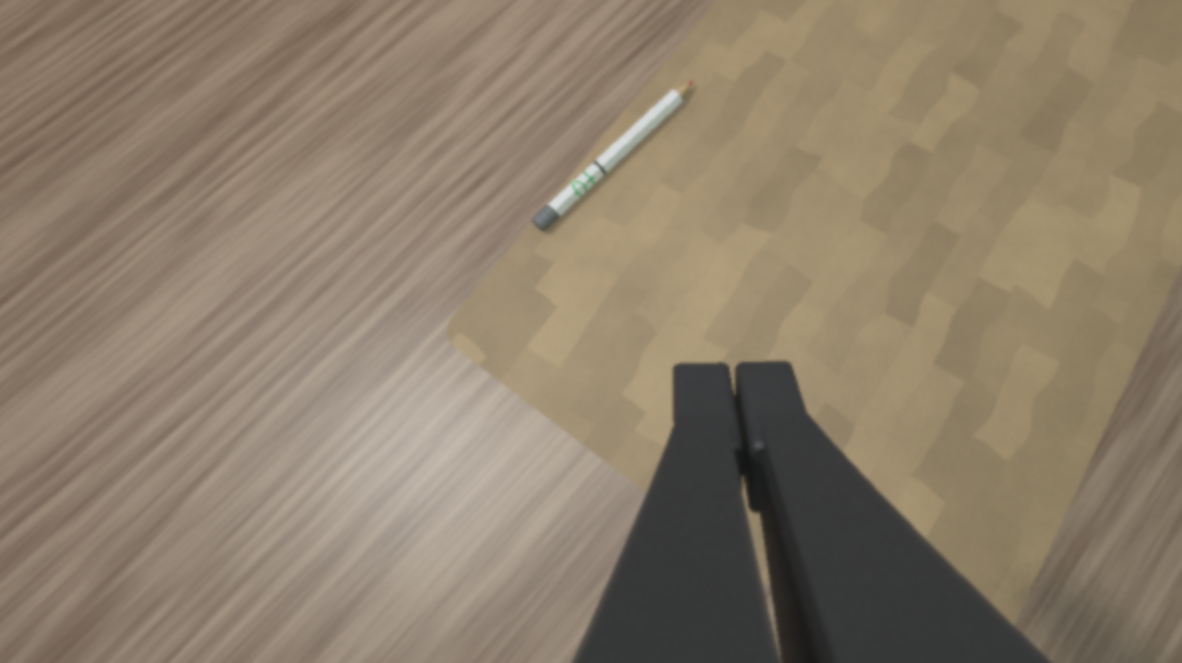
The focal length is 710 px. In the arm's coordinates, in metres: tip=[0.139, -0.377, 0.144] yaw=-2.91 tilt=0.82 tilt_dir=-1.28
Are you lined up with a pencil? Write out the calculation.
Pencil: at (608, 159)
Where the gripper would land, going straight down: (722, 494)
Error right in the image ~ -0.047 m
Error up in the image ~ 0.153 m
Image right, in the arm's axes = (cos(yaw), sin(yaw)) = (cos(-2.91), sin(-2.91)) = (-0.973, -0.230)
Image up, in the arm's axes = (-sin(yaw), cos(yaw)) = (0.230, -0.973)
Move = error right * image right + error up * image up = -0.047 * (-0.973, -0.230) + 0.153 * (0.230, -0.973) = (0.081, -0.138) m
Goal = tip + move = (0.139, -0.377) + (0.081, -0.138) = (0.220, -0.515) m
Distance to move = sqrt(0.081**2 + (-0.138)**2) = 0.160 m
Lined up (within 0.02 m)? 0.160 >= 0.02, so no
